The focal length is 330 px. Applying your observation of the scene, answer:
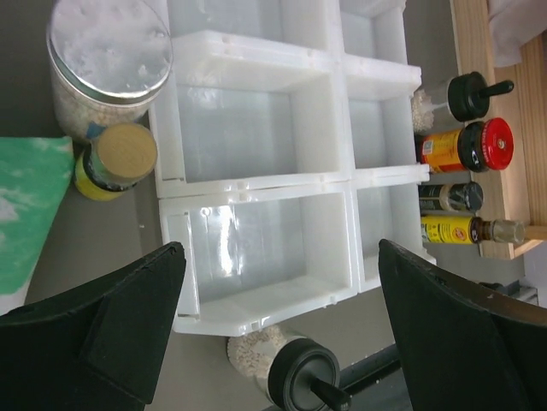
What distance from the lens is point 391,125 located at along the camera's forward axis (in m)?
0.479

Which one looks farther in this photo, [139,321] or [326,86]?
[326,86]

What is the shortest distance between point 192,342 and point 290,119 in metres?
0.269

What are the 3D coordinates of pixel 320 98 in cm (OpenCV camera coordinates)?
(4.5, -11.5, 35.5)

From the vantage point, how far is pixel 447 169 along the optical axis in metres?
0.459

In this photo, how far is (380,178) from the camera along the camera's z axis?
0.375 meters

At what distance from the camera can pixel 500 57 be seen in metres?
0.628

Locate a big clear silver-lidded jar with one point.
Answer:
(107, 65)

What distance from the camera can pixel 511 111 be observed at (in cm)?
70.6

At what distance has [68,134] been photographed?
26.4cm

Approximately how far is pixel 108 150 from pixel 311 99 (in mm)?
255

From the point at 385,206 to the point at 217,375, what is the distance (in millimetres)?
316

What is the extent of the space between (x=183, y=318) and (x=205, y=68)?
0.729 ft

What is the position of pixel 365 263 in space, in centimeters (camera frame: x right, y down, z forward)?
(11.7, 7.6, 44.5)

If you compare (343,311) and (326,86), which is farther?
(343,311)

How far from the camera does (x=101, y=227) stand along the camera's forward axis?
0.292 m

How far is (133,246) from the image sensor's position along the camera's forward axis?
1.006 feet

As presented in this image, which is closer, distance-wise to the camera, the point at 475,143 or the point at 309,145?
the point at 309,145

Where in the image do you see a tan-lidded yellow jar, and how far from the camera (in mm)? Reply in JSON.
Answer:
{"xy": [114, 162], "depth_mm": 163}
